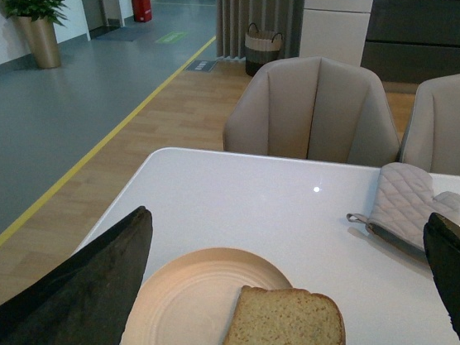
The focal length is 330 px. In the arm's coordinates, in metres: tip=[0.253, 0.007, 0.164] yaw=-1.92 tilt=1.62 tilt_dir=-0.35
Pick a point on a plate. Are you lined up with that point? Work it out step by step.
Plate: pixel (185, 304)
Going straight down, the gripper lands: below the image
Gap right in the image ≈ -0.095 m
Gap up in the image ≈ 0.228 m
Image right, in the arm's axes = (cos(yaw), sin(yaw)) = (cos(-1.92), sin(-1.92)) = (-0.342, -0.940)
Image up, in the arm's axes = (-sin(yaw), cos(yaw)) = (0.940, -0.342)
Move = gap right * image right + gap up * image up = -0.095 * (-0.342, -0.940) + 0.228 * (0.940, -0.342) = (0.247, 0.011) m
New position = tip + move = (0.253, 0.007) + (0.247, 0.011) = (0.500, 0.018) m
Distance to move = sqrt(0.247^2 + 0.011^2) = 0.247 m
Lined up (within 0.02 m)? 0.247 >= 0.02, so no
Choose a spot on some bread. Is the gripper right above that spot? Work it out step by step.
Bread: pixel (298, 316)
Going straight down, the gripper lands: below the image
Gap right in the image ≈ 0.051 m
Gap up in the image ≈ 0.177 m
Image right, in the arm's axes = (cos(yaw), sin(yaw)) = (cos(-1.92), sin(-1.92)) = (-0.342, -0.940)
Image up, in the arm's axes = (-sin(yaw), cos(yaw)) = (0.940, -0.342)
Move = gap right * image right + gap up * image up = 0.051 * (-0.342, -0.940) + 0.177 * (0.940, -0.342) = (0.149, -0.108) m
New position = tip + move = (0.253, 0.007) + (0.149, -0.108) = (0.402, -0.101) m
Distance to move = sqrt(0.149^2 + (-0.108)^2) = 0.184 m
Lined up (within 0.02 m)? 0.184 >= 0.02, so no
